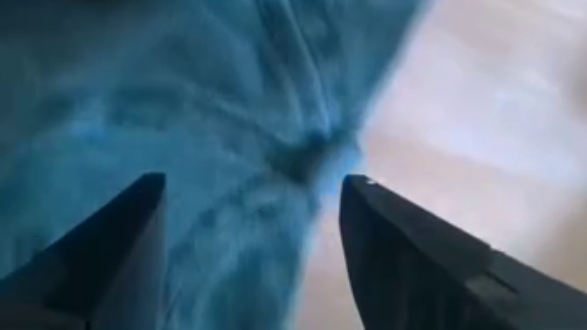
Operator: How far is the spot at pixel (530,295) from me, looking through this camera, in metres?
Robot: 0.068 metres
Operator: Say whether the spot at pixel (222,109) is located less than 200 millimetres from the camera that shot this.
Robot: yep
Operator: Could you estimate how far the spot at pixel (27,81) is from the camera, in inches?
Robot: 4.9 inches
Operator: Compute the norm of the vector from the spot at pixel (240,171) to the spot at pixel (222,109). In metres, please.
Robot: 0.018 metres
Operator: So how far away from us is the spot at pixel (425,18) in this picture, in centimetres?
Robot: 13.3 centimetres
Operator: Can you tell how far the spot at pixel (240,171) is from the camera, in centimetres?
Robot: 14.4 centimetres
